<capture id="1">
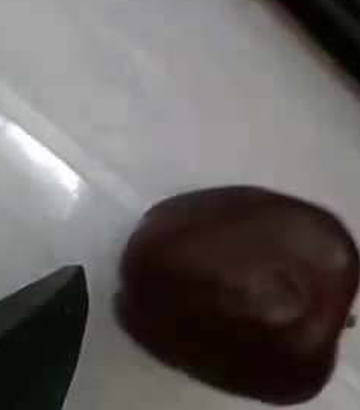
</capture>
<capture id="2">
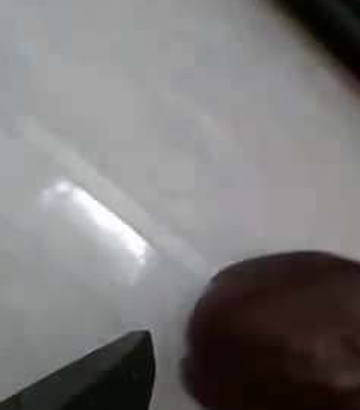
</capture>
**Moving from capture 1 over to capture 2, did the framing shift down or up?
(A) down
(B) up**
(B)

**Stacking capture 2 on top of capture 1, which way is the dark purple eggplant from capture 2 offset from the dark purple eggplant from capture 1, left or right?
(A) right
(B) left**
(A)

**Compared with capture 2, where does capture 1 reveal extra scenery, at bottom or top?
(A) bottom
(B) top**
(A)

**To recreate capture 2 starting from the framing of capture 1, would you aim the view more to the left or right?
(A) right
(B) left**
(B)

